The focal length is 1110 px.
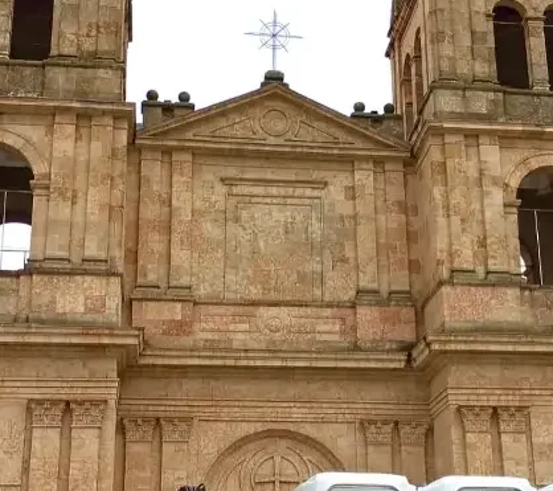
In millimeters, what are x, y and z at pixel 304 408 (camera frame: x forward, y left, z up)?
(22057, -570, -3246)

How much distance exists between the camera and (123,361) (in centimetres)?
2135

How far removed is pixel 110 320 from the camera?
2090cm

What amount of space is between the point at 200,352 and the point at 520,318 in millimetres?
6381

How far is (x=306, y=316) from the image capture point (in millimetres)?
22861

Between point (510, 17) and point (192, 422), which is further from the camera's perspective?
point (510, 17)

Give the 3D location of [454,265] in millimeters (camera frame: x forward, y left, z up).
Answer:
(22084, -3570, -398)

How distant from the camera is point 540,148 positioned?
77.8 ft

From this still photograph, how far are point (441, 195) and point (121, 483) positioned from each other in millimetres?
8609

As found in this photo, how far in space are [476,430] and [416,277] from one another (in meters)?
3.98

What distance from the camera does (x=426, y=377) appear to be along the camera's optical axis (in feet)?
73.6

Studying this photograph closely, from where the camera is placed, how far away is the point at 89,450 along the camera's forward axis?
65.1 feet

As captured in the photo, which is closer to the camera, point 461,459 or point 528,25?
point 461,459

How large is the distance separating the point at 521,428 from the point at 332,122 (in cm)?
792

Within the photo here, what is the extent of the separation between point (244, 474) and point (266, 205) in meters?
5.73

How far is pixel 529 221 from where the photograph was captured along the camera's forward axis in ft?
85.4

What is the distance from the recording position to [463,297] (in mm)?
21763

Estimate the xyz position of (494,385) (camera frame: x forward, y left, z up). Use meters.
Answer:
(21.16, -4.19, -2.70)

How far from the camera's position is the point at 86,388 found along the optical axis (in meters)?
20.3

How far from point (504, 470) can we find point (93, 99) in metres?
11.0

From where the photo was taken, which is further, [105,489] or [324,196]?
[324,196]
